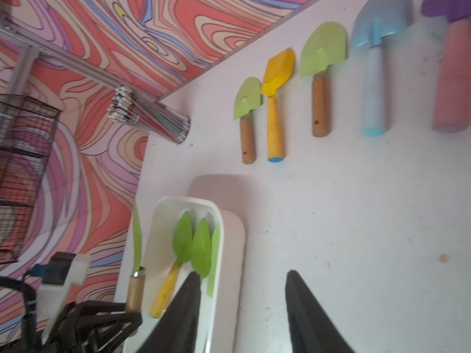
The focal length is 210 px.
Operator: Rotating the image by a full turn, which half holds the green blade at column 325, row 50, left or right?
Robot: right
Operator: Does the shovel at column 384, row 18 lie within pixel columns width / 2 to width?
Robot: yes
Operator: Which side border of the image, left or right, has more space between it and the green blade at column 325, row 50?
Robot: left
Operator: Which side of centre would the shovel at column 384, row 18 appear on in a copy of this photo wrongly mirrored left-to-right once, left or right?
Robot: left
